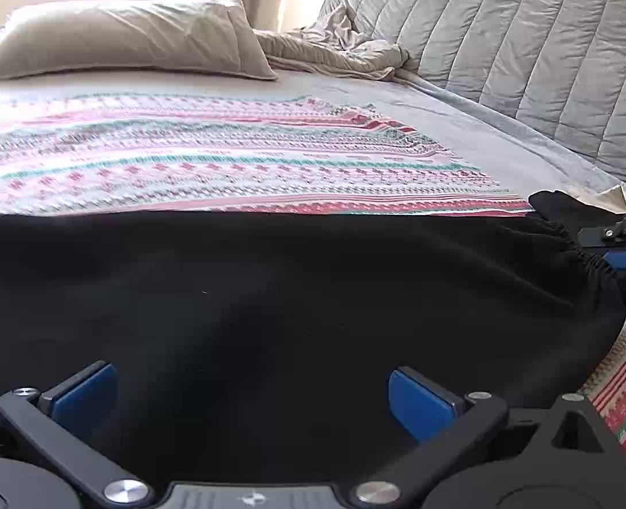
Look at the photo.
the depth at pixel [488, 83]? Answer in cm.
111.4 cm.

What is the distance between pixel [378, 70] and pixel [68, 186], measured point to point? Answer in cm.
118.1 cm.

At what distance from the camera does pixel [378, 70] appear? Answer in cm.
127.8 cm.

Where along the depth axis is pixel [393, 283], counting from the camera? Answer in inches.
11.6 in.

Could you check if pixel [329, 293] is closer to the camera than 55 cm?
Yes.

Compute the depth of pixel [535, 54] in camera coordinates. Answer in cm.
98.9 cm.

